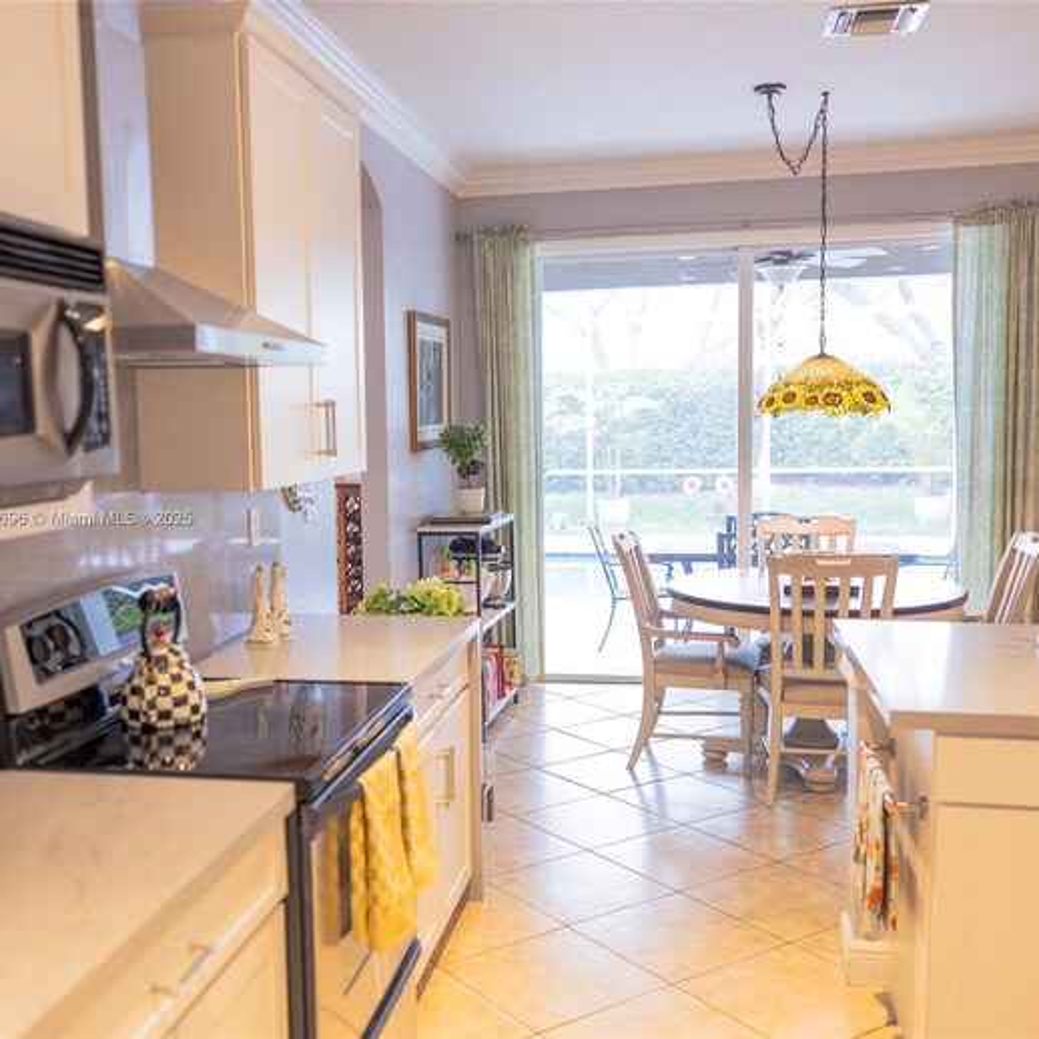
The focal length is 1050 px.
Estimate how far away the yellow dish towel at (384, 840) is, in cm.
201.6
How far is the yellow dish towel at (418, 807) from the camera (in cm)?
223.6
